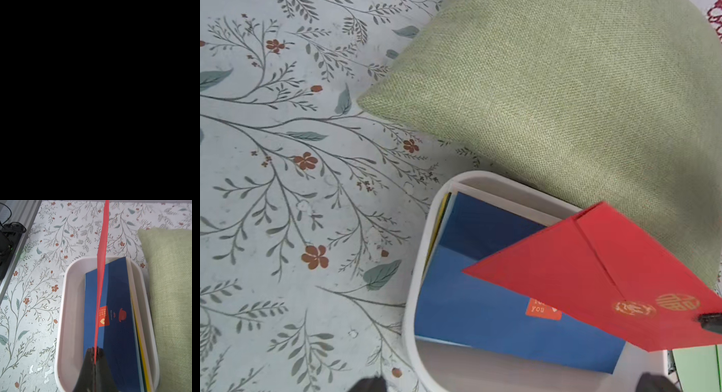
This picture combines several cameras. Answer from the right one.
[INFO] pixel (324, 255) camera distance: 28.9 centimetres.
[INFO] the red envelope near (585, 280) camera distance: 18.3 centimetres.
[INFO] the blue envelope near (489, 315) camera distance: 26.6 centimetres.
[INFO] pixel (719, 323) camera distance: 16.9 centimetres.
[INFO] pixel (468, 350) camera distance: 28.0 centimetres.
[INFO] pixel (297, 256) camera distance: 28.2 centimetres.
